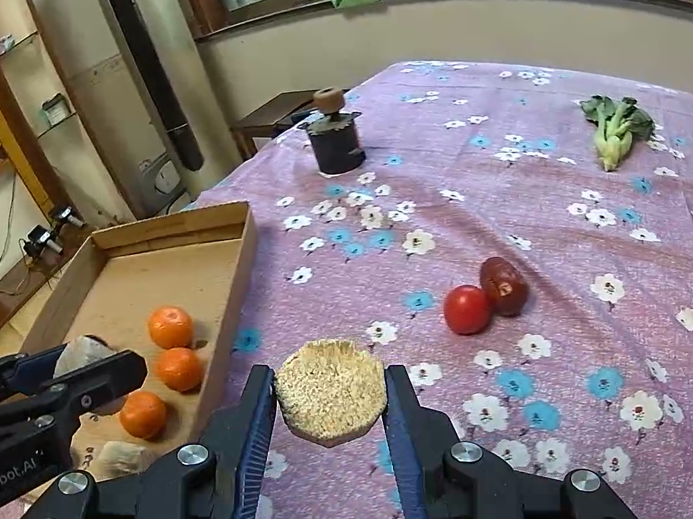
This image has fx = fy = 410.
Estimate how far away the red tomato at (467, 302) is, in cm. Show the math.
Real span: about 3.1 cm
Endpoints: (467, 284), (467, 334)
Span in the image = 334 - 284 = 50 px
Distance = focal length * real span / span in the image = 410 * 3.1 / 50 = 25.4 cm
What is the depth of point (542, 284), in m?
0.256
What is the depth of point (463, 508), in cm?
6.7
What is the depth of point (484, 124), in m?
0.459
